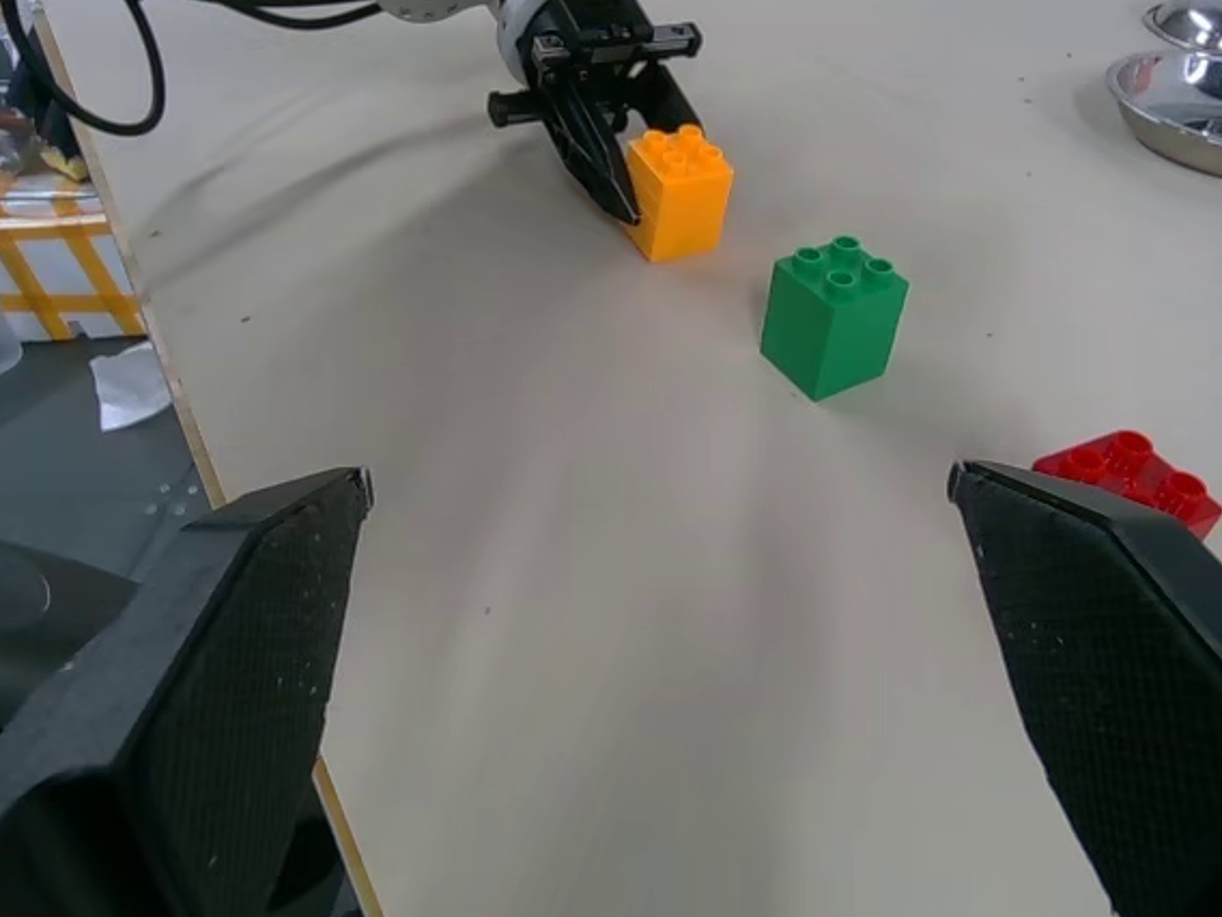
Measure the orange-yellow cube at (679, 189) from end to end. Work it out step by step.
Real size ≈ 4.9 cm
Edges: (678, 257), (681, 128)
Apparent size = √((681 - 678)² + (257 - 128)²) = 129 px
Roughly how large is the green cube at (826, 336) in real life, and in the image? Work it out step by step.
Real size ≈ 5.4 cm
Edges: (812, 396), (851, 237)
Apparent size = √((851 - 812)² + (396 - 237)²) = 164 px
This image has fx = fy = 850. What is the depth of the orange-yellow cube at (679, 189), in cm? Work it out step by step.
Depth = focal length · real size / apparent size = 850 · 4.9 / 129 = 32.3 cm
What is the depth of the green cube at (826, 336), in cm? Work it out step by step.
Depth = focal length · real size / apparent size = 850 · 5.4 / 164 = 28.0 cm
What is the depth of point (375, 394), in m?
0.277
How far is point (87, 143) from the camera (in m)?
0.404
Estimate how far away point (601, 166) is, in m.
0.337
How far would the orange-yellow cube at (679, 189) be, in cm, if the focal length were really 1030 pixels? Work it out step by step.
Depth = focal length · real size / apparent size = 1030 · 4.9 / 129 = 39.1 cm
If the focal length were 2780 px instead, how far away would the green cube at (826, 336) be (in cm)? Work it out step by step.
Depth = focal length · real size / apparent size = 2780 · 5.4 / 164 = 91.5 cm
